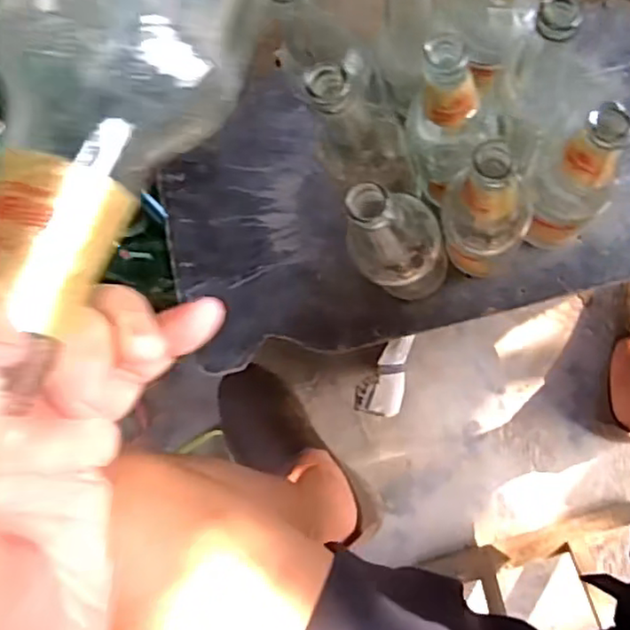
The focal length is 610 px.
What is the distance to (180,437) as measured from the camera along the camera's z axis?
2.962 feet

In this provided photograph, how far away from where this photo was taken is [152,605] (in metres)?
0.337

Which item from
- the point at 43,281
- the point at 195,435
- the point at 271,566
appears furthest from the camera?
the point at 195,435

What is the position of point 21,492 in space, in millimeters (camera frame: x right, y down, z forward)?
(-83, 52, 217)

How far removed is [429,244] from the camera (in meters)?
0.430

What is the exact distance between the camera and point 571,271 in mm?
559

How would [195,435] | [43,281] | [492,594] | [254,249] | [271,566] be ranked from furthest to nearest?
[195,435]
[492,594]
[254,249]
[271,566]
[43,281]

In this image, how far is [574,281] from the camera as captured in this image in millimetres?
560

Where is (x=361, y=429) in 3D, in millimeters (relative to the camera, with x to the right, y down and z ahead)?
(70, 148, 829)

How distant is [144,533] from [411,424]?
517mm

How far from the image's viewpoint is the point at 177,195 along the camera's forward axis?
66.1 cm

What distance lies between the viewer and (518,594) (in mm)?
785

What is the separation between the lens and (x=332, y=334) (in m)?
0.616

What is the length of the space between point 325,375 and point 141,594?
0.515 meters

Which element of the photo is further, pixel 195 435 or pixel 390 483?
pixel 195 435

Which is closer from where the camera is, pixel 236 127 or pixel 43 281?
pixel 43 281

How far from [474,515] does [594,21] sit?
2.003 ft

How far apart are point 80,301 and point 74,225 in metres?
0.022

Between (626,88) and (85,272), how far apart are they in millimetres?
567

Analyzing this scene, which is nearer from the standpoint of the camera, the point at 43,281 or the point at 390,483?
the point at 43,281

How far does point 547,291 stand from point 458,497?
1.132 feet

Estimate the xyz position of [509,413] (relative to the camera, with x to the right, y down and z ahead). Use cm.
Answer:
(26.0, 12.9, 78.3)

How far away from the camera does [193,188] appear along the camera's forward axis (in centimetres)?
66.4
